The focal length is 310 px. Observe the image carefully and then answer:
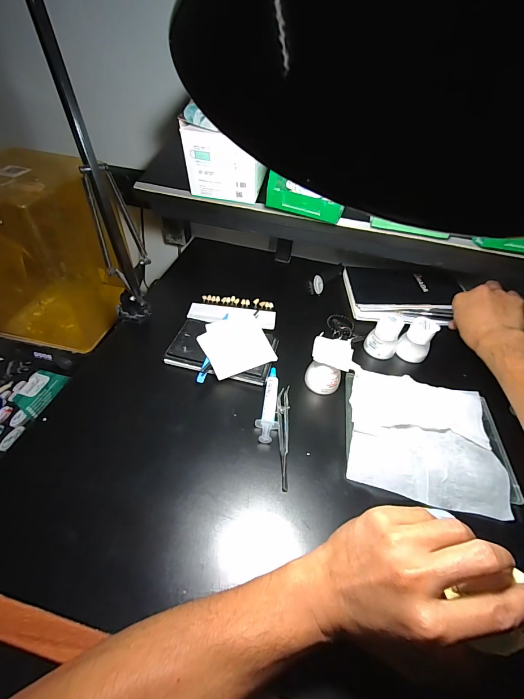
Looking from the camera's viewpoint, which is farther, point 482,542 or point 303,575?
point 303,575

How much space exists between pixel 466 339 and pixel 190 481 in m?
0.420

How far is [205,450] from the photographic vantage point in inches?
15.10

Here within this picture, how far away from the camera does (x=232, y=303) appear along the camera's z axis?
0.583 m

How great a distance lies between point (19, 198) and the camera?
1.434ft

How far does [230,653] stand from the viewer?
0.212m

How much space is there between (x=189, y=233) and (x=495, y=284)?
1.961 feet

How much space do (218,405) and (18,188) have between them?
0.427 metres

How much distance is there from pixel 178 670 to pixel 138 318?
445mm

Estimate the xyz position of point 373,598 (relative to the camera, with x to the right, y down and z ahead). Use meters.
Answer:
(0.074, 0.164, 0.207)

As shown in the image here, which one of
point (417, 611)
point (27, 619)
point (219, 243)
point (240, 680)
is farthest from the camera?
point (219, 243)

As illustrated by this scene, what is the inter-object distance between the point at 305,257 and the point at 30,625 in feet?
2.282

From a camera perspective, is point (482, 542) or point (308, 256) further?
point (308, 256)

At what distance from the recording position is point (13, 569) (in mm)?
286

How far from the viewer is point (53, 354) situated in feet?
2.123

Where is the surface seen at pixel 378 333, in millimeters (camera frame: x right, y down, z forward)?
(185, -25, 500)

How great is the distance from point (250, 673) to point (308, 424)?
25.1 centimetres

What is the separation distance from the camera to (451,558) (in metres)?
0.195

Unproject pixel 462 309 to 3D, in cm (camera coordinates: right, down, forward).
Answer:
(29.3, -5.8, 45.9)

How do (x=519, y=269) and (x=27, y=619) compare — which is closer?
(x=27, y=619)

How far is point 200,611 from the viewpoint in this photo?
231 mm

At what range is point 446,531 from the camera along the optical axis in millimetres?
218

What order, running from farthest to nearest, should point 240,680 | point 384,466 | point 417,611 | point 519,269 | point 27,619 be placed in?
point 519,269 > point 384,466 > point 27,619 > point 240,680 > point 417,611
